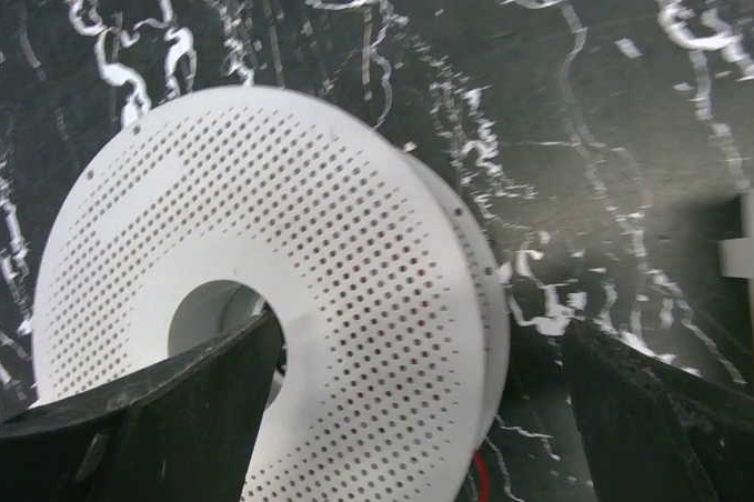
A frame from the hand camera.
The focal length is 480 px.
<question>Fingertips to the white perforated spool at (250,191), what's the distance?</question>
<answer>Straight-line range from the fingertips to the white perforated spool at (250,191): 7.9 centimeters.</answer>
